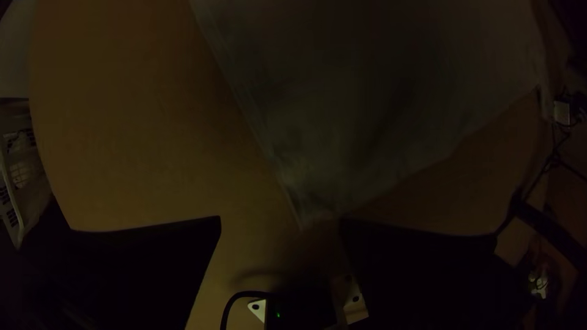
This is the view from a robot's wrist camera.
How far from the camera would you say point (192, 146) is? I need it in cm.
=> About 14.2 cm
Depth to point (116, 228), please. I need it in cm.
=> About 16.4 cm
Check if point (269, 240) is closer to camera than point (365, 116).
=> No
